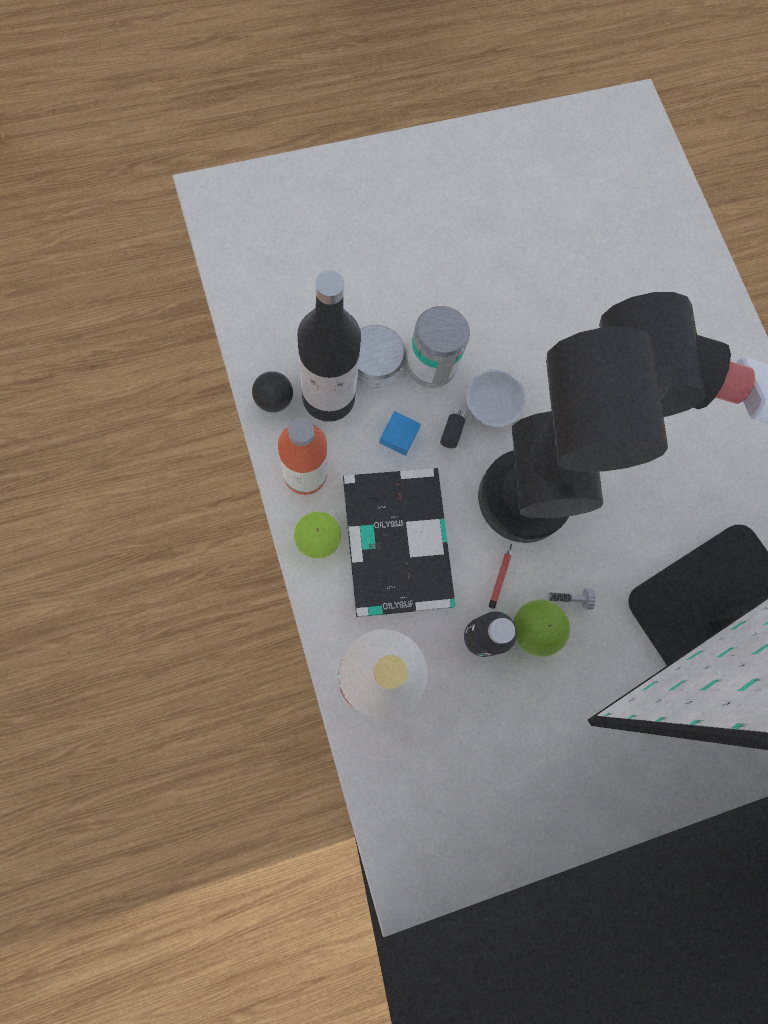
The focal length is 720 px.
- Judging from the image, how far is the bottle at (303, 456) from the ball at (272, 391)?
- 0.155 m
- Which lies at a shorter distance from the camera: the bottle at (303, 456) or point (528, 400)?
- the bottle at (303, 456)
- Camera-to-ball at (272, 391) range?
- 0.979 m
